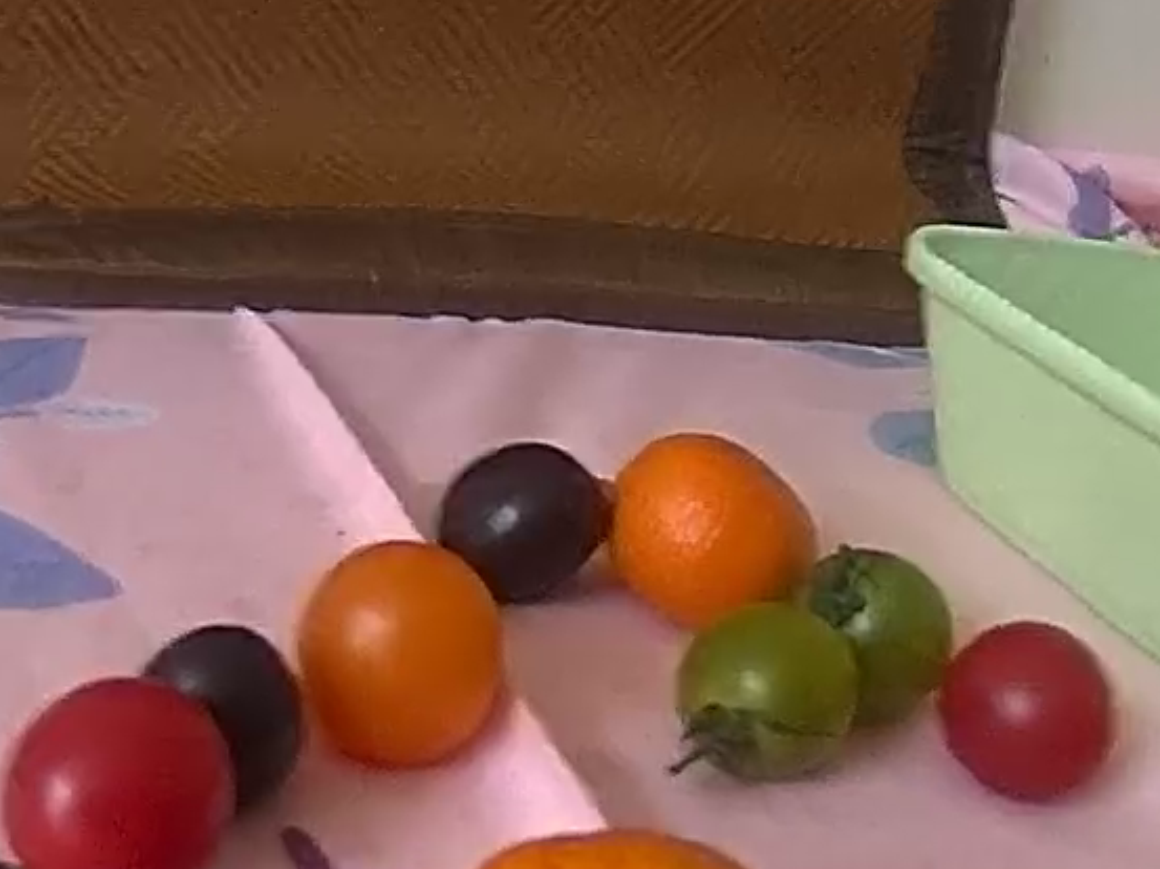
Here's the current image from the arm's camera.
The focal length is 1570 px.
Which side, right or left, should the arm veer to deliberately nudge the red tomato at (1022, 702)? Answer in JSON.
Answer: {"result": "right"}
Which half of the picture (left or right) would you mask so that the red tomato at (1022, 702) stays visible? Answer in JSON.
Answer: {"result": "left"}
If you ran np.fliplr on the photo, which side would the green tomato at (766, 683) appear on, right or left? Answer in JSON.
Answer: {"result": "left"}
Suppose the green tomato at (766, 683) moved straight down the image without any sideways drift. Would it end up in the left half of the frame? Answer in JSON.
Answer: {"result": "no"}
